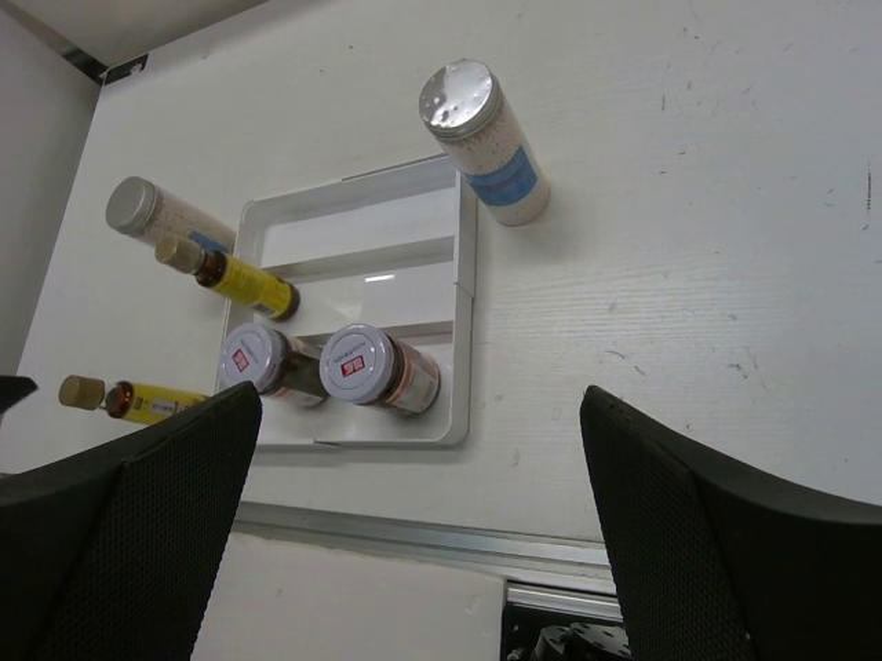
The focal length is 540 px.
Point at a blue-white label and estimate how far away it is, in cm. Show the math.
Position in the image: (510, 185)
Opposite edges: (476, 194), (533, 168)
Apparent size = sqrt((533 - 476)^2 + (194 - 168)^2) = 63 px
Physical size ≈ 5.0 cm
Distance = focal length * physical size / apparent size = 540 * 5.0 / 63 = 42.9 cm
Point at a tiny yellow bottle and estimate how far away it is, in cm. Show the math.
Position in the image: (135, 402)
Opposite edges: (128, 420), (135, 384)
Apparent size = sqrt((135 - 128)^2 + (420 - 384)^2) = 37 px
Physical size ≈ 3.6 cm
Distance = focal length * physical size / apparent size = 540 * 3.6 / 37 = 52.5 cm
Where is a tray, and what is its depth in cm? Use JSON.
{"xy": [375, 247], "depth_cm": 55.6}
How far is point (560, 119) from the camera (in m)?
0.509
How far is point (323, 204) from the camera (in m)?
0.590
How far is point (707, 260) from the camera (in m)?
0.414
